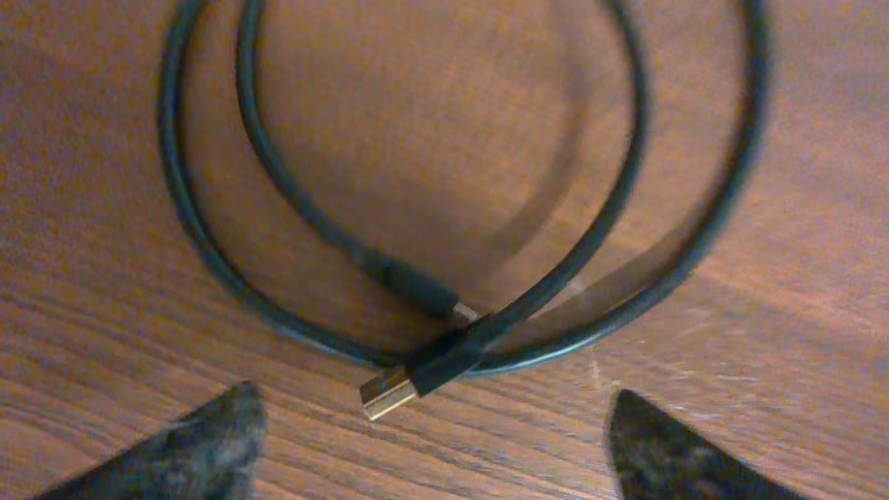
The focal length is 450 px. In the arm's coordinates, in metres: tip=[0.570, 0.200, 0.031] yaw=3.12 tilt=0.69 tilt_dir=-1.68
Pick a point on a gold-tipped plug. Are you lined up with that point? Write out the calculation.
Gold-tipped plug: pixel (386, 393)
Spot straight below the gripper: (435, 399)
Error right in the image ≈ -0.013 m
Error up in the image ≈ 0.001 m
Image right, in the arm's axes = (cos(yaw), sin(yaw)) = (cos(3.12), sin(3.12)) = (-1.000, 0.022)
Image up, in the arm's axes = (-sin(yaw), cos(yaw)) = (-0.022, -1.000)
Move = error right × image right + error up × image up = -0.013 × (-1.000, 0.022) + 0.001 × (-0.022, -1.000) = (0.013, -0.001) m
Target = tip + move = (0.570, 0.200) + (0.013, -0.001) = (0.583, 0.199) m
Distance to move = √(0.013² + (-0.001)²) = 0.013 m
Lined up (within 0.02 m)? 0.013 < 0.02, so yes
